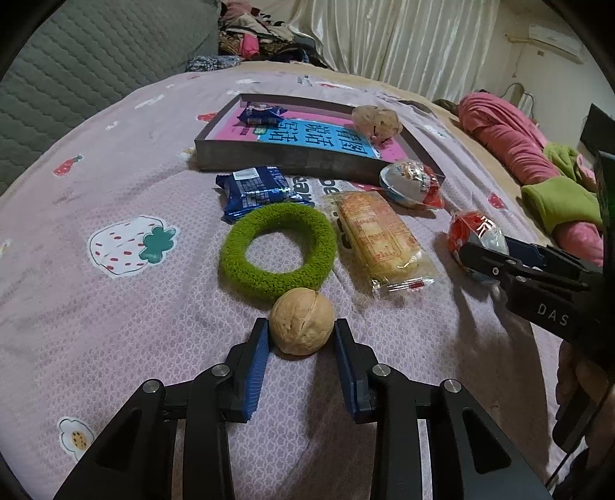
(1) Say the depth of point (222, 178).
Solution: 20.2 cm
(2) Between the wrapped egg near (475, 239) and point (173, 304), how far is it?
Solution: 22.2 cm
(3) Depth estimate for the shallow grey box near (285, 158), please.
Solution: 23.3 cm
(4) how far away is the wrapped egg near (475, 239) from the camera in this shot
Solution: 15.5 cm
